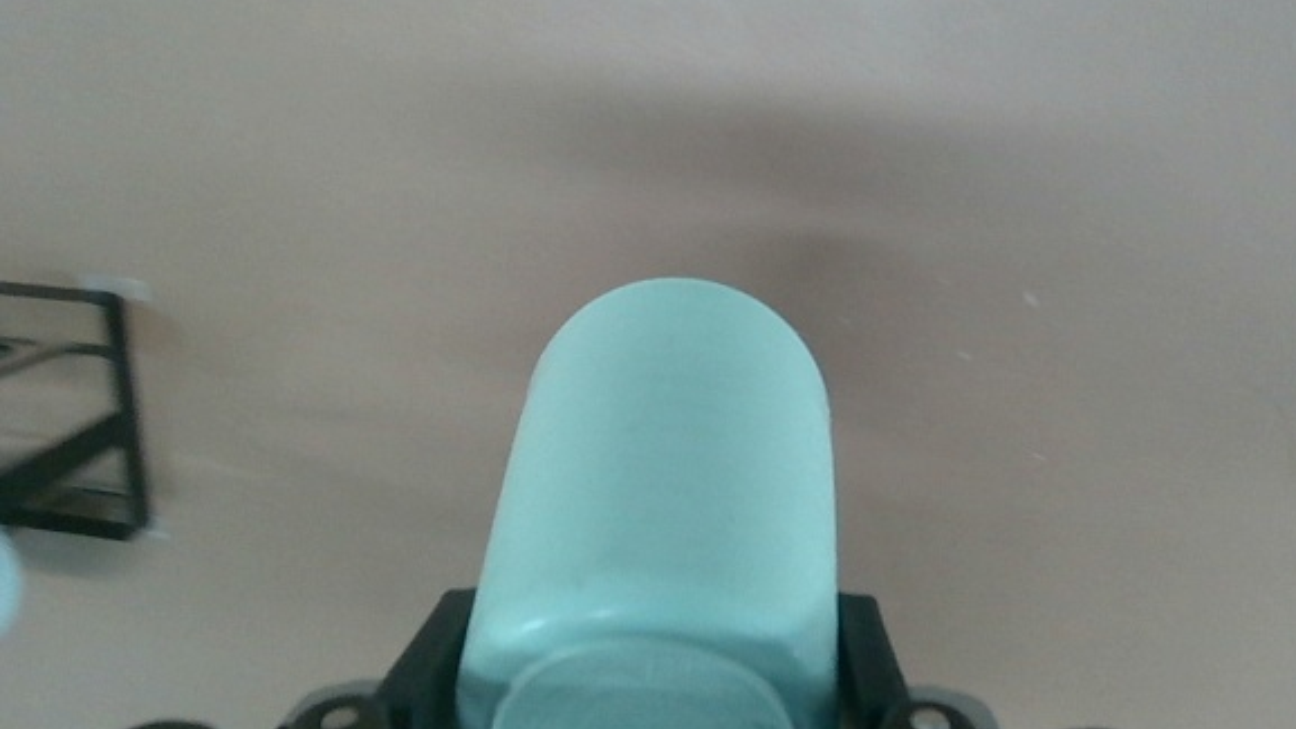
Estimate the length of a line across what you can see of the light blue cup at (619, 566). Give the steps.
True span: about 5.7 cm
Edges: (485, 566), (835, 566)
Span in pixels = 835 - 485 = 350 px
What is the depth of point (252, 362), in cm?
42.3
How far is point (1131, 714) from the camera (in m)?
0.462
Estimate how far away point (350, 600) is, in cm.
46.5
